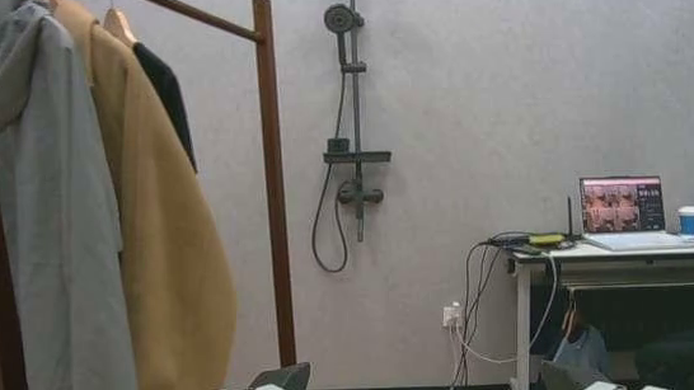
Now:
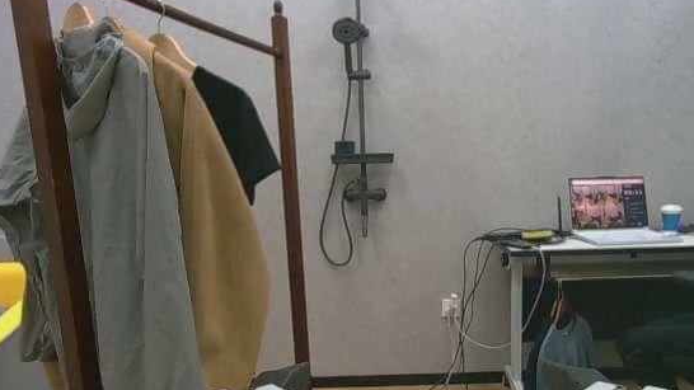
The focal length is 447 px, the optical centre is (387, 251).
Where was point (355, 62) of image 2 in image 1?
[349, 54]
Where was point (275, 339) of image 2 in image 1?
[264, 351]
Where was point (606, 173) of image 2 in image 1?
[620, 172]
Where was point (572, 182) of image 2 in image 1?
[583, 182]
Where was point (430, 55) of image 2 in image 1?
[430, 46]
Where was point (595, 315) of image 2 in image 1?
[609, 326]
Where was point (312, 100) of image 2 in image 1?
[303, 95]
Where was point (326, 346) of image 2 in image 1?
[319, 357]
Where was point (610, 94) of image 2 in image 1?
[624, 88]
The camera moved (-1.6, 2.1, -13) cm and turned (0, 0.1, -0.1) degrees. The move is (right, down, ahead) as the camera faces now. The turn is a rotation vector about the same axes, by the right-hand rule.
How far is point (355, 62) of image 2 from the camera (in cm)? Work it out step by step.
Match in image 1: (349, 54)
Lens distortion: small
Without the rotation = (349, 54) rotated by (0, -0.1, 0.1) degrees = (349, 54)
Disparity in y = 54 - 62 = -8 px, too small to triangulate
Depth by eye ≈ 183.3 cm
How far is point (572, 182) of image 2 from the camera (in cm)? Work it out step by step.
Match in image 1: (583, 182)
Lens distortion: small
Without the rotation = (583, 182) rotated by (0, -0.1, 0.1) degrees = (582, 182)
Disparity in x = 582 - 572 = 10 px
Pixels from centre = 582 - 387 = 195 px
Depth = (focal length × move right - pixels from centre × move ahead) / disparity = (447 × (-1.6) - 195 × (-13)) / 10 = (-715.2 - (-2535)) / 10 = 1819.8 / 10 = 182.0 cm
